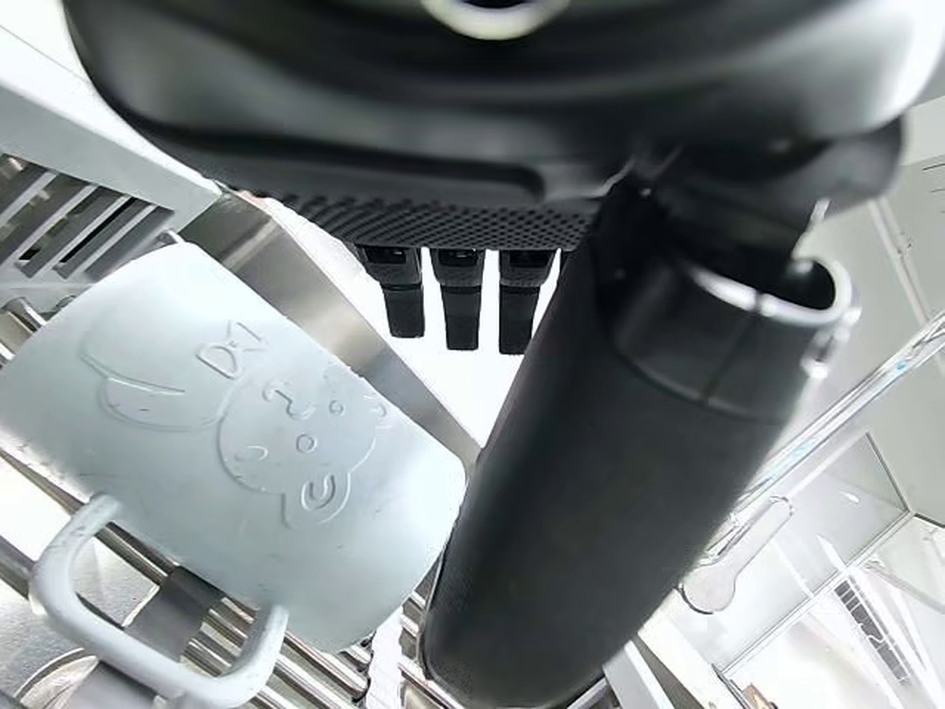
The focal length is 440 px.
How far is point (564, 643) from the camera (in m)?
0.067
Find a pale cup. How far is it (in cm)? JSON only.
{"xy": [223, 429], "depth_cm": 11.4}
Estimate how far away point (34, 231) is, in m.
0.133
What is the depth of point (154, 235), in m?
0.188
